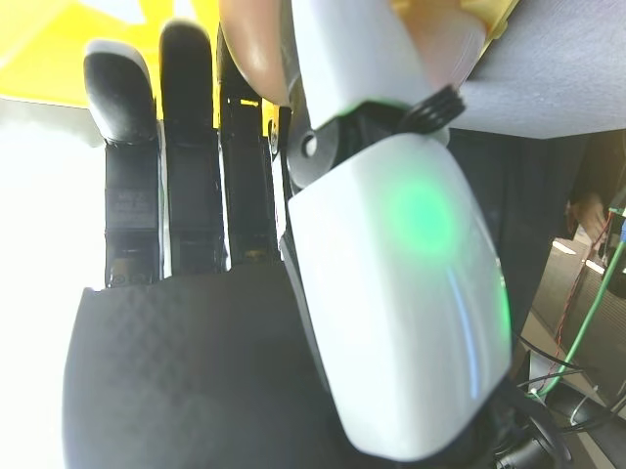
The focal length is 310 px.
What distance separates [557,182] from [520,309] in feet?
1.12

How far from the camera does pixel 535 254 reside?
2.595 ft

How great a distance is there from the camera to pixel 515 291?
800mm

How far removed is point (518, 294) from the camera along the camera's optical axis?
2.639ft

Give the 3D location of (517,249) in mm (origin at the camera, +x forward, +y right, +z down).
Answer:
(772, 513, -5)

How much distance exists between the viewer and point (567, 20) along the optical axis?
14.1 cm

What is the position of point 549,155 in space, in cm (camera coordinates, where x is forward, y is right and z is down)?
(73.5, 57.3, -23.5)

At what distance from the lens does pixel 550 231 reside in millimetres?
788

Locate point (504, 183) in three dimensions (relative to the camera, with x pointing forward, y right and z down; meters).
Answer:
(0.718, 0.445, -0.161)

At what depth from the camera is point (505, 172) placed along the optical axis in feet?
2.34

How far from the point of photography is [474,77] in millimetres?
249

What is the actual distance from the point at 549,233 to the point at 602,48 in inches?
30.35

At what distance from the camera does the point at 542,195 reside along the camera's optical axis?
2.479 ft

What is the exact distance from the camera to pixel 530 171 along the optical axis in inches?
28.74
